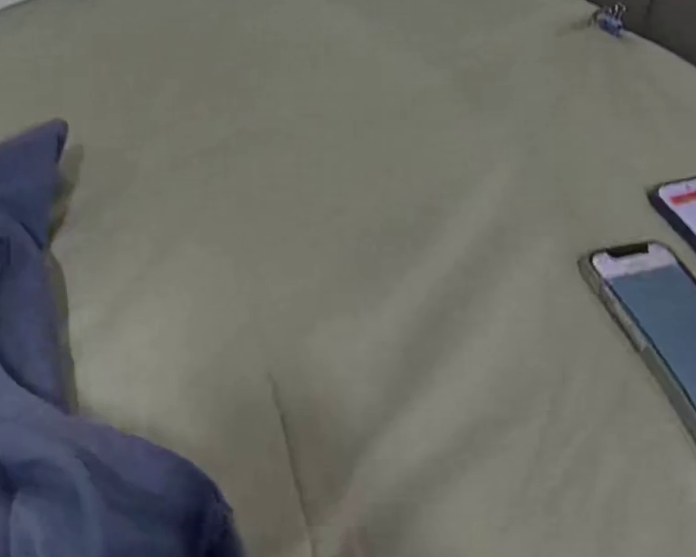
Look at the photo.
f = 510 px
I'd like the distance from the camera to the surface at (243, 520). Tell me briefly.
About 0.149 meters from the camera.

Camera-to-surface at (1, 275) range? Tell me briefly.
Close to 0.180 meters.

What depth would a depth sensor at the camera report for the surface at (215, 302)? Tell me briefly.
Approximately 0.211 meters.

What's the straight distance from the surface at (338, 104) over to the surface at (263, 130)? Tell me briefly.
Looks like 0.059 meters.

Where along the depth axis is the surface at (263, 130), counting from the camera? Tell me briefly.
Its depth is about 0.310 meters.

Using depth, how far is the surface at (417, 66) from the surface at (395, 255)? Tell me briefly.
About 0.221 meters apart.

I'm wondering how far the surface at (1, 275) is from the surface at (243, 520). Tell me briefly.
I get 0.141 meters.

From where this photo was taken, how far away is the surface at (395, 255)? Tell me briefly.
0.239 meters, roughly.

